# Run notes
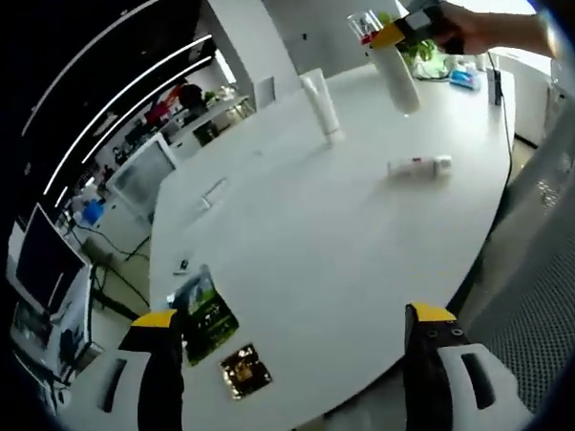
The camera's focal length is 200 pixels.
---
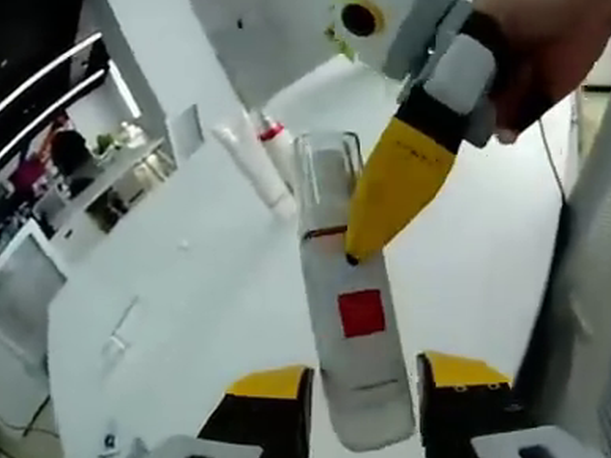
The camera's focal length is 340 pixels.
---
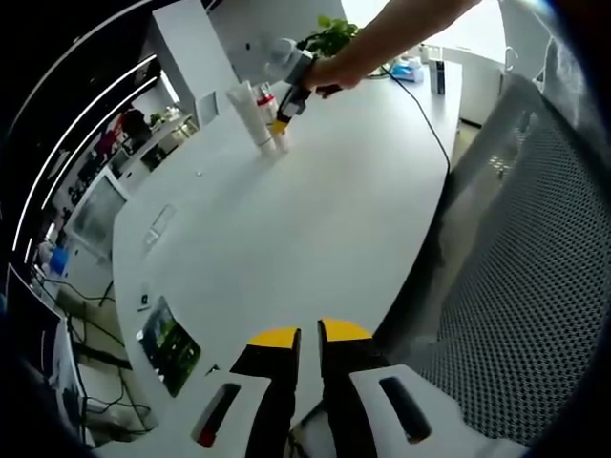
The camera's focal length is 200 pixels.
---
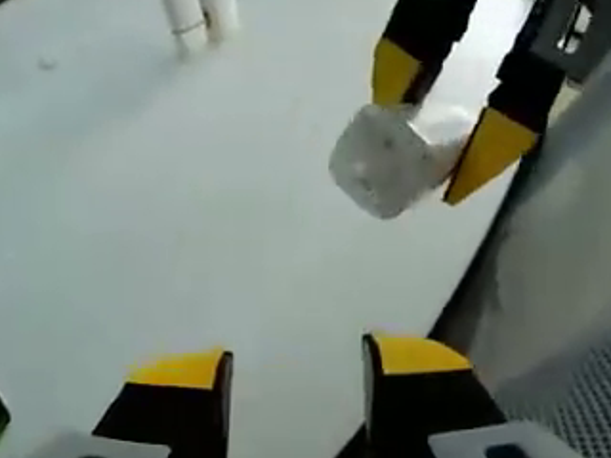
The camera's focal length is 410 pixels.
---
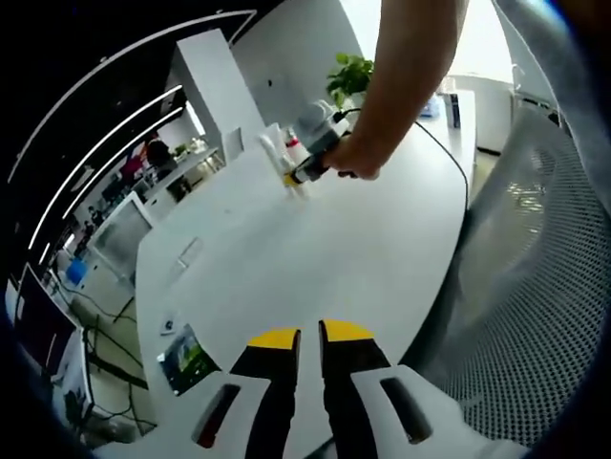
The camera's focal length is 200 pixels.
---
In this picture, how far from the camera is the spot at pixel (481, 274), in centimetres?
19.2 centimetres

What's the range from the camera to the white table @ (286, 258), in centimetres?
35.5 centimetres

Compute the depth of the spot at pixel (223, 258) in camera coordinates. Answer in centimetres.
42.2 centimetres

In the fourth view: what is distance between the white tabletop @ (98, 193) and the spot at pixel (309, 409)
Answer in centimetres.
24.4 centimetres

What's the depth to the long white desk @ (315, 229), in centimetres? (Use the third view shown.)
28.6 centimetres

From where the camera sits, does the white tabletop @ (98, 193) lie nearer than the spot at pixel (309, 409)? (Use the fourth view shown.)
No

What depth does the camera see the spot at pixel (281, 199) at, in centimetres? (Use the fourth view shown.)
30.4 centimetres

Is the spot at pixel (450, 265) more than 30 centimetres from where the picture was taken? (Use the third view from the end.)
No

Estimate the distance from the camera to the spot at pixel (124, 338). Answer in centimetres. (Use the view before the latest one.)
24.3 centimetres

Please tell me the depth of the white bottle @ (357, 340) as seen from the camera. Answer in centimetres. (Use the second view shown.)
10.6 centimetres

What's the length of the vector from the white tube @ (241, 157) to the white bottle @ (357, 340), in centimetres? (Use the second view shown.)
39.2 centimetres

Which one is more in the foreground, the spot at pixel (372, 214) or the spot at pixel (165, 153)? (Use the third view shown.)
The spot at pixel (372, 214)

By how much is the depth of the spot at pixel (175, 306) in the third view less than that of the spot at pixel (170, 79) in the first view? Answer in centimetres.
377.4 centimetres

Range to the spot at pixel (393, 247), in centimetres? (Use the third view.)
23.6 centimetres

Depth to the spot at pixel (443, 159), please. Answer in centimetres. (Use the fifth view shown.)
41.5 centimetres

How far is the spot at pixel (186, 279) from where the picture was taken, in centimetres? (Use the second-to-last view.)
26.8 centimetres

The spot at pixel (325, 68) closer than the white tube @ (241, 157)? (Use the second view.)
No

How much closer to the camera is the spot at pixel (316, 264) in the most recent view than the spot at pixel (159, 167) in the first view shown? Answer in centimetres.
67.6 centimetres

